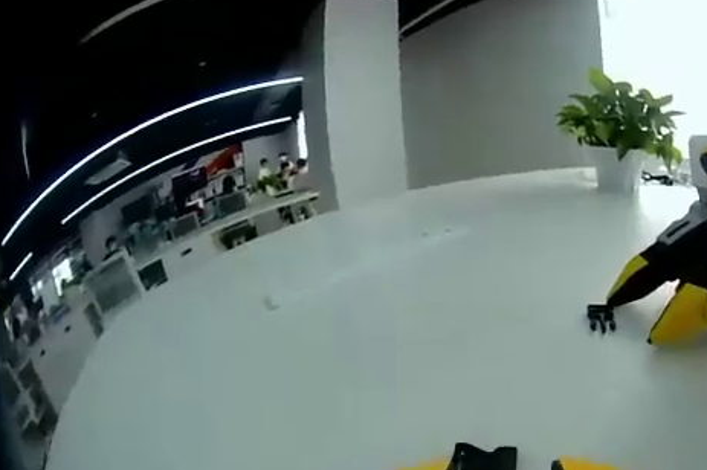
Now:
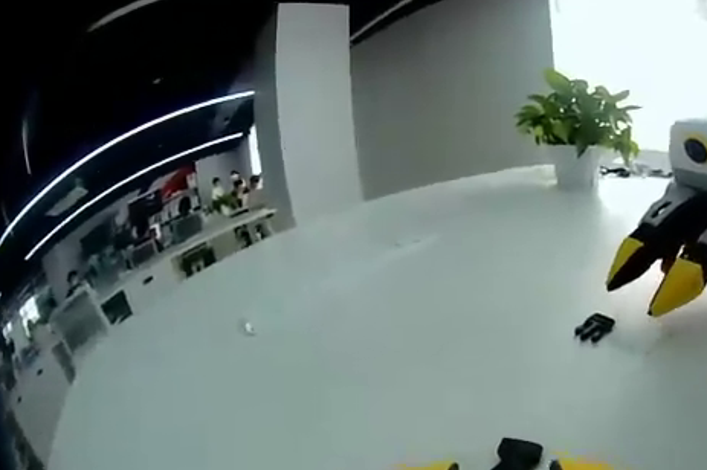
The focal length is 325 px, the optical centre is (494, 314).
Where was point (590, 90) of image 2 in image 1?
[633, 93]
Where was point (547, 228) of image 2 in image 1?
[579, 230]
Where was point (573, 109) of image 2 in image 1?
[616, 111]
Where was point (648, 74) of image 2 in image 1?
[695, 80]
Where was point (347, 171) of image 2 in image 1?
[392, 161]
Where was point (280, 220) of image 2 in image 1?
[323, 203]
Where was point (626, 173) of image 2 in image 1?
[669, 181]
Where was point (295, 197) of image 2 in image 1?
[340, 182]
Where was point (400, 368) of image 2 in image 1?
[406, 358]
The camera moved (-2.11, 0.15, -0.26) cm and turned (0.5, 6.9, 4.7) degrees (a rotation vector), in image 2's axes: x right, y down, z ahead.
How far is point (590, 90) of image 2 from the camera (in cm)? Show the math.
Same point in image 1: (633, 93)
Lens distortion: too large to triangulate
Depth by eye ≈ 74.0 cm
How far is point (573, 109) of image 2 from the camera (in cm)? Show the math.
Same point in image 1: (616, 111)
Lens distortion: too large to triangulate
Depth by eye ≈ 74.4 cm
